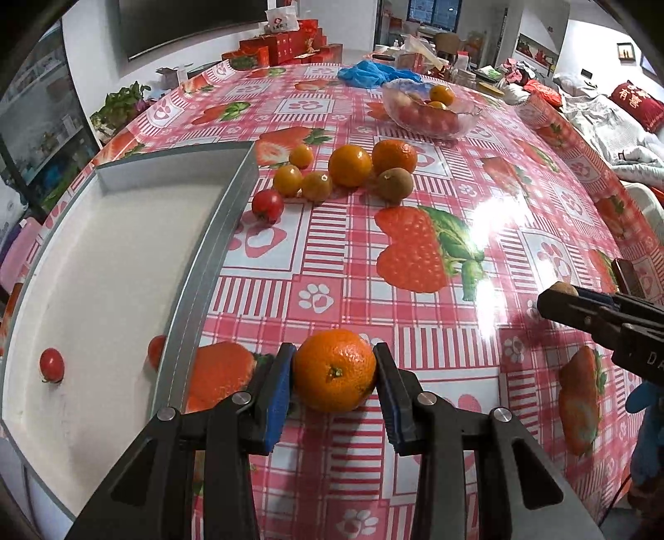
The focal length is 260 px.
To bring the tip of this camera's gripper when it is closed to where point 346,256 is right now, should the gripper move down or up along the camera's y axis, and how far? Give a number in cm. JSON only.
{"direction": "up", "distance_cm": 5.2}

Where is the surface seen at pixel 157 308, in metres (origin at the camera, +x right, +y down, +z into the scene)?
(-0.111, 0.015, 0.134)

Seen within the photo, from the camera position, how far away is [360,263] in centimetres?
15.8

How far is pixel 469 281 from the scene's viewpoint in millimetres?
154

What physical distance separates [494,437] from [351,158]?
18.5 cm

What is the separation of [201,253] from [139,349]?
7.4 centimetres

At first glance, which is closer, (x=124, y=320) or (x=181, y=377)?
(x=181, y=377)

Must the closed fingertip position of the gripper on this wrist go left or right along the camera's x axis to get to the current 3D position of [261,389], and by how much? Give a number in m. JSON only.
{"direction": "left", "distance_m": 0.026}

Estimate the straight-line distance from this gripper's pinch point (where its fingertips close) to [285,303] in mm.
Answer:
39

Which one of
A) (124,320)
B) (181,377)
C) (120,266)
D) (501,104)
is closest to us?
(181,377)

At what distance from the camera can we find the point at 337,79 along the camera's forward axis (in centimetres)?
37.8

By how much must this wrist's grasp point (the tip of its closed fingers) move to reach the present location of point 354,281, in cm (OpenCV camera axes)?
(1.2, -3.6, 2.1)

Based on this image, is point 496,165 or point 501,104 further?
point 501,104

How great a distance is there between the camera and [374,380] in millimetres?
101

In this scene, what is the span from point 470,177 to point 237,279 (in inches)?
9.20

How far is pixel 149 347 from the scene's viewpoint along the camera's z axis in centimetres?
10.4

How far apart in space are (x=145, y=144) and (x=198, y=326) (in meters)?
0.317

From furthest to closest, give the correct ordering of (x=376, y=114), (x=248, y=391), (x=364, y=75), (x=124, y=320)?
(x=364, y=75) > (x=376, y=114) > (x=124, y=320) > (x=248, y=391)

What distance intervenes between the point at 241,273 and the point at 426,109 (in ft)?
0.782

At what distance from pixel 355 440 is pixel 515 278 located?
0.514ft

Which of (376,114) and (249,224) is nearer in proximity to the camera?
(249,224)

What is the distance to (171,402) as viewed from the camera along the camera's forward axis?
0.308 ft

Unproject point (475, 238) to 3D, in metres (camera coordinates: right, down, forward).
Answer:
(0.109, -0.035, 0.174)

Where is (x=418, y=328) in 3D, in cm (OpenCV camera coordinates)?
(4.7, 2.5, 13.8)

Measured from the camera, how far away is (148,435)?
0.051 meters

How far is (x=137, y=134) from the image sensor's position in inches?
9.40

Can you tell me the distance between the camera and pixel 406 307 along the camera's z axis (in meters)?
0.144
